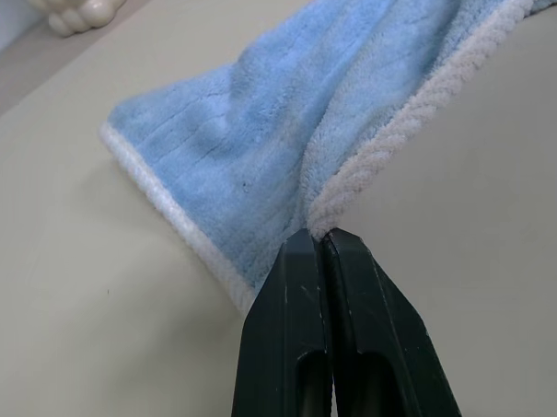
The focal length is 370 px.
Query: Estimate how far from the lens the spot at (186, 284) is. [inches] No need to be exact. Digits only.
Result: 6
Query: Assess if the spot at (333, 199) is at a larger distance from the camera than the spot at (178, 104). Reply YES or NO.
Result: NO
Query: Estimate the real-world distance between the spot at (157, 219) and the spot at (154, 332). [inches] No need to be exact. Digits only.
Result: 2
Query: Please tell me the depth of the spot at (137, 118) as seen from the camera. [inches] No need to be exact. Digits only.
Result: 7
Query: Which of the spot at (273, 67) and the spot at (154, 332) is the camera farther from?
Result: spot at (273, 67)
